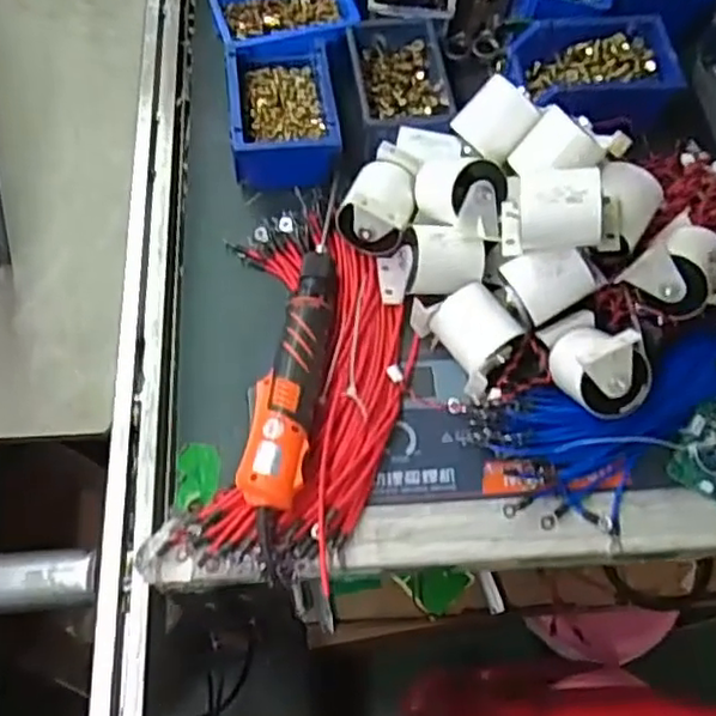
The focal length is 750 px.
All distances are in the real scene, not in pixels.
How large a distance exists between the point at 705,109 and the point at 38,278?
71.2 cm

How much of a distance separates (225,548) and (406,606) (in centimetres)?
45.8

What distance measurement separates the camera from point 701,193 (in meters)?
0.687

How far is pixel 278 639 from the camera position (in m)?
1.239

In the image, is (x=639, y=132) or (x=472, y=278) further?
(x=639, y=132)

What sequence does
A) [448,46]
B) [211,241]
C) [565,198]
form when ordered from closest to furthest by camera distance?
[565,198]
[211,241]
[448,46]

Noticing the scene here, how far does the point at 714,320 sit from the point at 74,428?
0.577 meters

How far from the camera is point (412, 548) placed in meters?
0.608

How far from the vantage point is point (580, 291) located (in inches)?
25.34

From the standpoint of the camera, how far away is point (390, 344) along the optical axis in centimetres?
68.5

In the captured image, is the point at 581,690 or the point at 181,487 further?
the point at 581,690

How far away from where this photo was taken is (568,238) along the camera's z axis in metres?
0.601

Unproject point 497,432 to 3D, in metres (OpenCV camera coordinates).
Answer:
(0.119, 0.064, 0.642)

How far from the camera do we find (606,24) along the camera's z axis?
0.804 meters

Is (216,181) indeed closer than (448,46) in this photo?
Yes

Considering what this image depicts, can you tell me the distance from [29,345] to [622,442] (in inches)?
21.08

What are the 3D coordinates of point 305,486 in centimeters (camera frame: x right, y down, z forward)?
(-4.1, 10.1, 59.0)

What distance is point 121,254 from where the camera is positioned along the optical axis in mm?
745

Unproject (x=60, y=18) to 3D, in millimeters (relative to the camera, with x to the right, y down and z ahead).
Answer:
(-342, -390, 867)

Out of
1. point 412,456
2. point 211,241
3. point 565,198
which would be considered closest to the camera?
point 565,198

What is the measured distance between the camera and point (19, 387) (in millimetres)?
676

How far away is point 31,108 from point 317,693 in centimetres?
93.8

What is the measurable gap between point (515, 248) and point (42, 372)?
0.438 meters
